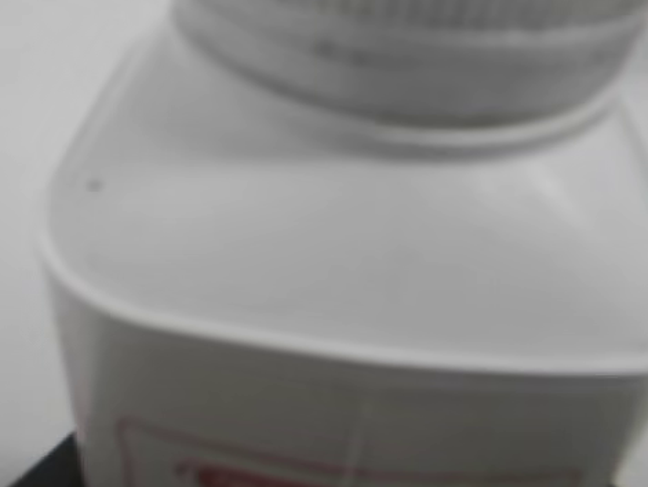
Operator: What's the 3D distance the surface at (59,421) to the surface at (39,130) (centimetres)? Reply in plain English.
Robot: The surface at (39,130) lies at a distance from the surface at (59,421) of about 14.0 cm.
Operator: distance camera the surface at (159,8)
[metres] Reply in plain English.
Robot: Looking through the camera, the surface at (159,8) is about 0.384 m away.
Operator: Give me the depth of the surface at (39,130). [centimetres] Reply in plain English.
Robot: The z-distance from the camera to the surface at (39,130) is 26.6 cm.
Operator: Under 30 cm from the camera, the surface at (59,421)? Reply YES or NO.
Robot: YES.
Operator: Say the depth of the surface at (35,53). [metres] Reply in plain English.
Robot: The surface at (35,53) lies at roughly 0.315 m from the camera.
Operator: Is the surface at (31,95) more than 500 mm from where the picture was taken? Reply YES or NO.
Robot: NO.
